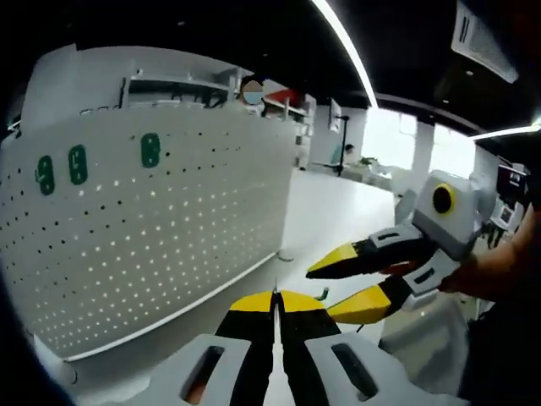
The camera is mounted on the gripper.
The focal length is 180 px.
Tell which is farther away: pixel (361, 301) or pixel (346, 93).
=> I'd go with pixel (346, 93).
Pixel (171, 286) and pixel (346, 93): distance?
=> Somewhere around 533.0 cm.
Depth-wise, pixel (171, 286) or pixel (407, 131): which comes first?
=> The nearer one is pixel (171, 286).
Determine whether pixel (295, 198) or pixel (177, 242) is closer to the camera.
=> Pixel (177, 242) is in front.
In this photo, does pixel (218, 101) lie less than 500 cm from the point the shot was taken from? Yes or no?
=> yes
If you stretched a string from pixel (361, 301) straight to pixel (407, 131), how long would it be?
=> Roughly 568.6 cm.
